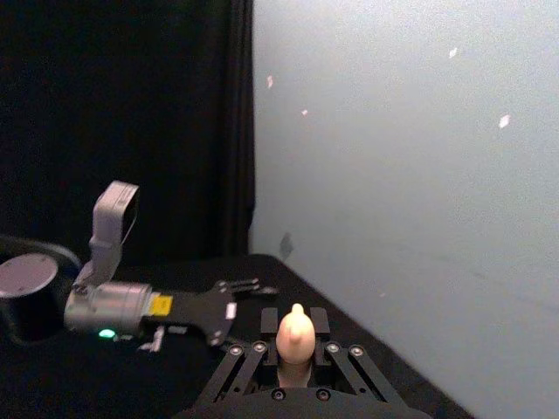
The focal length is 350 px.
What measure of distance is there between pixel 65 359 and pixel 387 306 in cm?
48.5

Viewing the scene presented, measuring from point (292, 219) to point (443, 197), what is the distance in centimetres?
42.1

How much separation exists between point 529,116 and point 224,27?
818 mm

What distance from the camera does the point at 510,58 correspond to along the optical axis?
369 millimetres

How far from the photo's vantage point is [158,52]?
882 millimetres

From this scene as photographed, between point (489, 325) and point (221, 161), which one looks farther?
point (221, 161)

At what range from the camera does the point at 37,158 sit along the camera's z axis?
32.21 inches

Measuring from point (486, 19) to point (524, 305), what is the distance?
1.062ft

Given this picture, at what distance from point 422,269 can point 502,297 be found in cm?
11.4

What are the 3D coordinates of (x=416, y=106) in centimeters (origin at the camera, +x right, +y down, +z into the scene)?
(19.7, -14.6, 48.5)

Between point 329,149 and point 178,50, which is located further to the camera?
point 178,50

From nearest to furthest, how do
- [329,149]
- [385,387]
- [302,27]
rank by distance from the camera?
[385,387]
[329,149]
[302,27]

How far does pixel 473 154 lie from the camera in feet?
1.357

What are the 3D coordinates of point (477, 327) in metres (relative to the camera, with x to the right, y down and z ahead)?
(0.247, 0.146, 0.422)

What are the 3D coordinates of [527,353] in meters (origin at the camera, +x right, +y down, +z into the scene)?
(0.274, 0.158, 0.372)

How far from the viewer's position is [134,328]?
14.17 inches

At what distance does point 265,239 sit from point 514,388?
0.674m

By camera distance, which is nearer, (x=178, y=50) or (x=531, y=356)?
(x=531, y=356)

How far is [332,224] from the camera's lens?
0.684m

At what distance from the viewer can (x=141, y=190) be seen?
93.8 centimetres

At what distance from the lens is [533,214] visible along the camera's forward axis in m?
0.359

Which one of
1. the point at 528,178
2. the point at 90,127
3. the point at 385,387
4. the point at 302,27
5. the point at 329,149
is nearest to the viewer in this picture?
the point at 385,387

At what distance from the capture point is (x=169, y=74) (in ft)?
2.969
